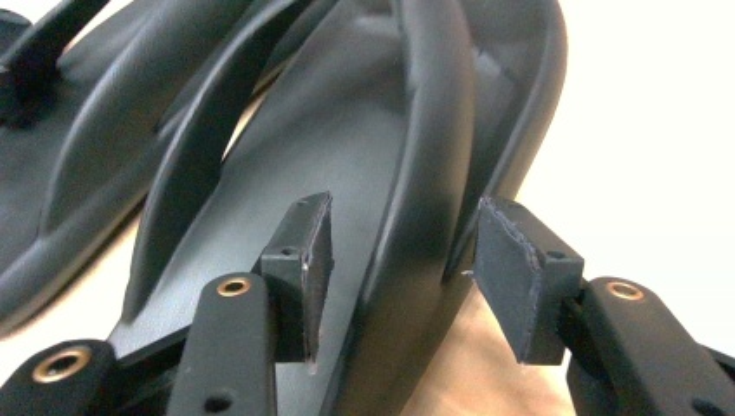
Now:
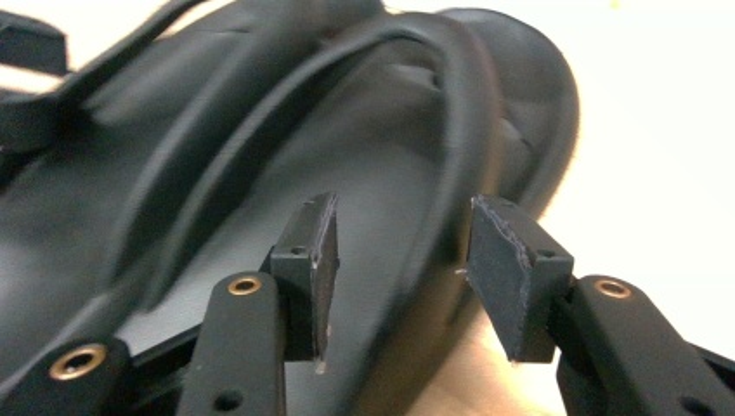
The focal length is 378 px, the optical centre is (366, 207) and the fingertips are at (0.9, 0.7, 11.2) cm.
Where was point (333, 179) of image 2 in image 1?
[305, 149]
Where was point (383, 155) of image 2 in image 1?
[356, 117]
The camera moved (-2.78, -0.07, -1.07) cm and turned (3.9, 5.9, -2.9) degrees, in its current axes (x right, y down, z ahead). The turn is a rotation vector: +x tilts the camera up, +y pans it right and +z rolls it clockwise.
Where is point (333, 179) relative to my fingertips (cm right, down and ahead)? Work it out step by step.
Same point in image 1: (305, 149)
Lens distortion: small
Corrected for the turn = (305, 149) rotated by (-3.9, -5.9, 2.9) degrees = (267, 170)
Disparity in x = 267 - 333 = -66 px
Pixels from centre = 267 - 366 = -99 px
Depth = (focal length × move right - pixels from centre × move ahead) / disparity = (378 × (-2.78) - (-99) × (-1.07)) / (-66) = (-1050.84 - 105.93) / (-66) = -1156.77 / (-66) = 17.5 cm
Right of the camera = (x - centre x) × depth / focal length = (333 - 366) × 17.5 / 378 = -1.5 cm
Down from the camera = (y - centre y) × depth / focal length = (179 - 207) × 17.5 / 378 = -1.3 cm
Offset = (right, down, depth) - fingertips = (-1.5, -1.3, 17.5) - (0.9, 0.7, 11.2) = (-2.4, -2.0, 6.3) cm
Would closing now pinch that exact spot? no
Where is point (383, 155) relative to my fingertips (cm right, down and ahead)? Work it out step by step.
Same point in image 1: (356, 117)
Lens distortion: small
Corrected for the turn = (356, 117) rotated by (-3.9, -5.9, 2.9) degrees = (321, 142)
Disparity in x = 321 - 383 = -62 px
Pixels from centre = 321 - 366 = -45 px
Depth = (focal length × move right - pixels from centre × move ahead) / disparity = (378 × (-2.78) - (-45) × (-1.07)) / (-62) = (-1050.84 - 48.15) / (-62) = -1098.99 / (-62) = 17.7 cm
Right of the camera = (x - centre x) × depth / focal length = (383 - 366) × 17.7 / 378 = 0.8 cm
Down from the camera = (y - centre y) × depth / focal length = (155 - 207) × 17.7 / 378 = -2.4 cm
Offset = (right, down, depth) - fingertips = (0.8, -2.4, 17.7) - (0.9, 0.7, 11.2) = (-0.1, -3.1, 6.5) cm
Would closing now pinch that exact spot? no
